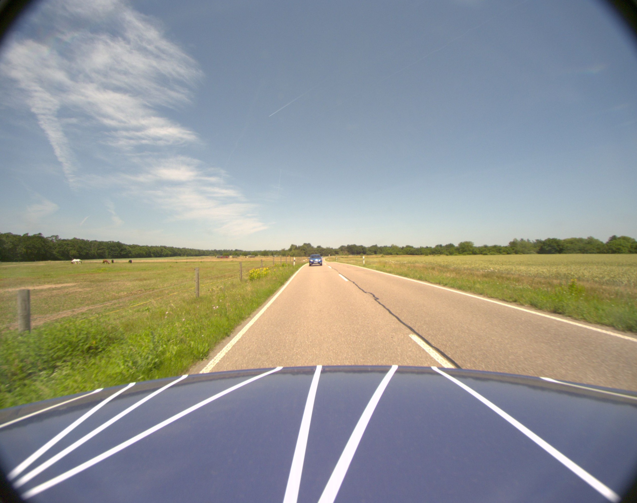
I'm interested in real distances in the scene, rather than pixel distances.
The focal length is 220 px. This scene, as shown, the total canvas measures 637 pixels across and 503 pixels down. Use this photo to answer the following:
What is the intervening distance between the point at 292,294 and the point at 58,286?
20969mm

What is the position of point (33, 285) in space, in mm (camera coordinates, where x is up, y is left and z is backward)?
(-2619, 23796, -18567)

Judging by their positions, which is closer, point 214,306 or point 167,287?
point 214,306

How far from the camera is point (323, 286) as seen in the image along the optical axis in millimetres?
11060

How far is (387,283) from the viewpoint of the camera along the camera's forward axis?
11338mm

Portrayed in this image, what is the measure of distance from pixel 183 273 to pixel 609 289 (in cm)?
3118

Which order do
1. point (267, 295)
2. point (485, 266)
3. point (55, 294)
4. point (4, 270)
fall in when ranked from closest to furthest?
point (267, 295) < point (55, 294) < point (485, 266) < point (4, 270)

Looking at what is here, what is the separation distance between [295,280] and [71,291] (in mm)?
14692

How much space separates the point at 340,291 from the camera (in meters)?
9.36

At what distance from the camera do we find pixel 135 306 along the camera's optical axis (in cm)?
987

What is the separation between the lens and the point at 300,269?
24450 mm

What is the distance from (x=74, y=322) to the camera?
25.8ft

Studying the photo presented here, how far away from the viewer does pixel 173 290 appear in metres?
13.7

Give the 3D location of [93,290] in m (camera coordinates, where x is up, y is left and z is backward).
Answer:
(-2.42, 14.93, -14.78)

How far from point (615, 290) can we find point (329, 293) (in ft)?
35.8

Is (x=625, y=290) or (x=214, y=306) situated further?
(x=625, y=290)

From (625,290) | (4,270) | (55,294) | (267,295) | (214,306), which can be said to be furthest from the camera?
(4,270)

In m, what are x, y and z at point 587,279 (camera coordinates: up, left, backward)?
(-1.25, -13.26, -11.08)

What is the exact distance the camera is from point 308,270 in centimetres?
2216

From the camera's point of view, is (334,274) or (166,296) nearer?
(166,296)

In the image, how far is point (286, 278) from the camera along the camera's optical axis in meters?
13.9

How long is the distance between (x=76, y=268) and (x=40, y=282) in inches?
1478

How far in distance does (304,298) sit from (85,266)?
229ft
